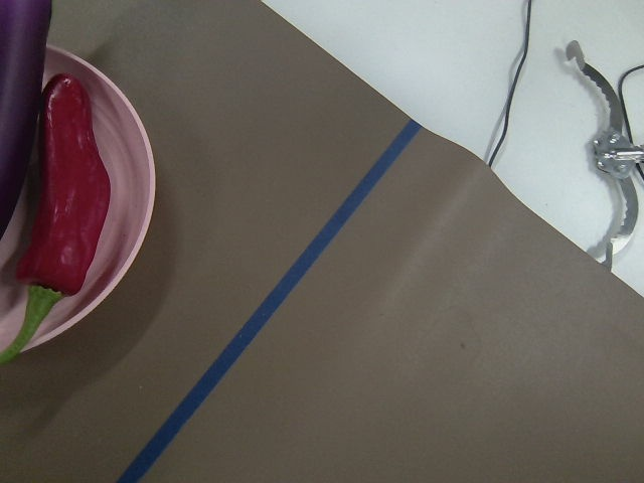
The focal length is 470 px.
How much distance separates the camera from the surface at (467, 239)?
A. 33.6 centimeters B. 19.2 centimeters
A.
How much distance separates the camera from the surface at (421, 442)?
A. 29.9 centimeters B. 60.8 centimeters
A.
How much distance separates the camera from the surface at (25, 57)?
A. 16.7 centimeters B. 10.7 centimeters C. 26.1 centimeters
C.
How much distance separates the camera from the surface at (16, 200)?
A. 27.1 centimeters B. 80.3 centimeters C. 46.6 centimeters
A.
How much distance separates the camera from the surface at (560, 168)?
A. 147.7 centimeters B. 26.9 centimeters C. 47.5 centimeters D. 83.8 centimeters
C.
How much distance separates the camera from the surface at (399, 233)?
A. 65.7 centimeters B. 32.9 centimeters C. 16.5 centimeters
B.
